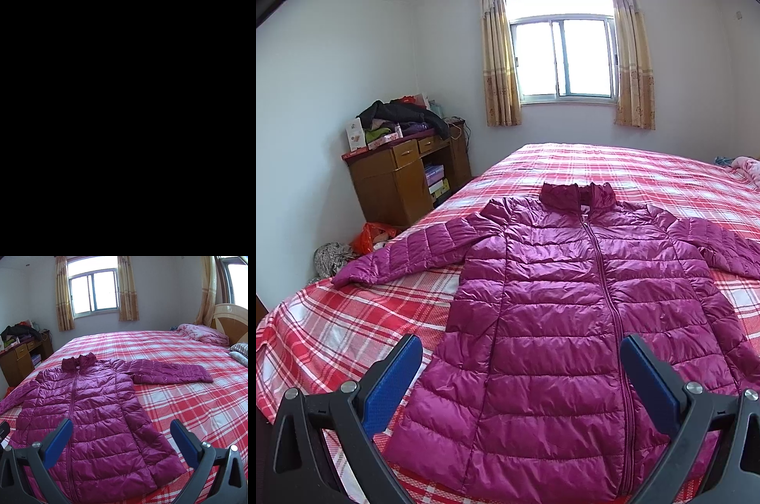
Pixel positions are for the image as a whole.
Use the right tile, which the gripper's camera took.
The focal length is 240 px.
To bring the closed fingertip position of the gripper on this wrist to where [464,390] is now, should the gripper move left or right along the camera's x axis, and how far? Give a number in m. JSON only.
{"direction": "left", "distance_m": 0.055}

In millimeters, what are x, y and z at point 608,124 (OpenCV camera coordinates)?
(918, -1215, 1861)

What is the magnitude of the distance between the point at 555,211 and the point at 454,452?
1.547ft

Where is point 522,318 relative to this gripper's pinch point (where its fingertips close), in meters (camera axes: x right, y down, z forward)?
(0.011, 0.033, 0.142)

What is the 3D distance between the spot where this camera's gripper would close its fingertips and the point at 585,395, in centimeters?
14.2

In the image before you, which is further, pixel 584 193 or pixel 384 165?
pixel 384 165

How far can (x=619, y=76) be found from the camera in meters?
1.50

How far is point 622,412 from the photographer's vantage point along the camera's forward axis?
174mm

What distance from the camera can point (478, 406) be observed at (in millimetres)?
209

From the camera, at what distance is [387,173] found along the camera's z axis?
1508mm

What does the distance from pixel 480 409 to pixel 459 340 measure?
8.7cm

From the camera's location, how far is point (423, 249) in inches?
17.28

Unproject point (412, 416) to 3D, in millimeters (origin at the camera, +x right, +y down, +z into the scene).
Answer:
(-104, 170, 194)

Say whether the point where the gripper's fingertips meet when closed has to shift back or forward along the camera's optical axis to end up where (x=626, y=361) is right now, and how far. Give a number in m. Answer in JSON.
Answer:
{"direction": "back", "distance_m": 0.035}

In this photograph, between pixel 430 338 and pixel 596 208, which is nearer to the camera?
pixel 430 338

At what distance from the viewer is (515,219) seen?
466 mm

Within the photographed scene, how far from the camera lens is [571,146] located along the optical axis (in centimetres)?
130.0

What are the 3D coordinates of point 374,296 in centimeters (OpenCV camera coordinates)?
(-23.7, 7.5, 37.0)

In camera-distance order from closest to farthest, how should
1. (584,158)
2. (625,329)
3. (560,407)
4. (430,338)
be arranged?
(560,407)
(625,329)
(430,338)
(584,158)

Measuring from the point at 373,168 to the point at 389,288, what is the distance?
5.068 ft

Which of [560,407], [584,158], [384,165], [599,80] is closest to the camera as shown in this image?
[560,407]

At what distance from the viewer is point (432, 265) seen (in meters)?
0.41

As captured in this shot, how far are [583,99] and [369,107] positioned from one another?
1.88m

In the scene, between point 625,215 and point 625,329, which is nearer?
point 625,329

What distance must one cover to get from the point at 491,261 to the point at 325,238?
1.82 m

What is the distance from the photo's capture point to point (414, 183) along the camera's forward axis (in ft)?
5.54

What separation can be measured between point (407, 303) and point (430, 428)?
0.718 feet
